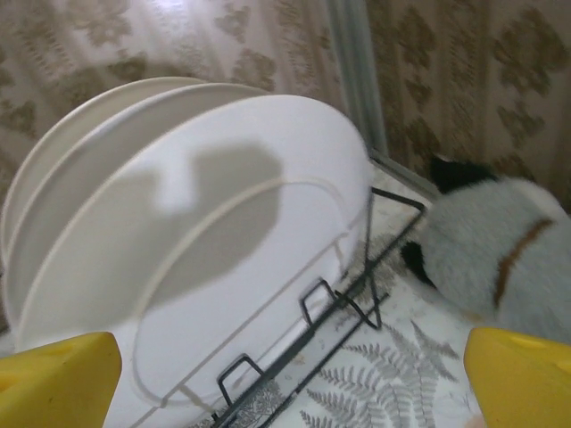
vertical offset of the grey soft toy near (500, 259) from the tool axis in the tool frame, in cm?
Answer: The gripper's vertical error to the grey soft toy near (500, 259), expressed in its own frame, is 6.1 cm down.
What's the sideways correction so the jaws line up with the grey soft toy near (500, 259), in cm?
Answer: 15.0 cm to the right to line up with the grey soft toy near (500, 259).
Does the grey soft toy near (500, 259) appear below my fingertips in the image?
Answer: No.
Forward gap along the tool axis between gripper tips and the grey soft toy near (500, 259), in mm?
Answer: About 137 mm.
